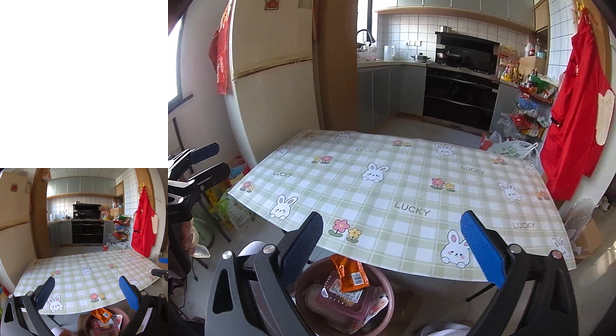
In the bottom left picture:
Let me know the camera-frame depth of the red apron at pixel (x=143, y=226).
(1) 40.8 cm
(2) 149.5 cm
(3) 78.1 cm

3

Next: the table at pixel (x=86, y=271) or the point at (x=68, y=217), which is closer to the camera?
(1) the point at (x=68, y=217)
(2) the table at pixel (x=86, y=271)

2

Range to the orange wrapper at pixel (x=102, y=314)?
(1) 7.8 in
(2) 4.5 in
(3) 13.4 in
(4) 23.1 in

3

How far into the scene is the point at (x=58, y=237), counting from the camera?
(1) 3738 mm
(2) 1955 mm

2

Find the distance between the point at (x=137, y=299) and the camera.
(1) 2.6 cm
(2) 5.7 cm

2

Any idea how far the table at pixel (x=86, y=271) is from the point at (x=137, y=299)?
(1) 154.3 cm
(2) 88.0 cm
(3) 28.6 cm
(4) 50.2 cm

4

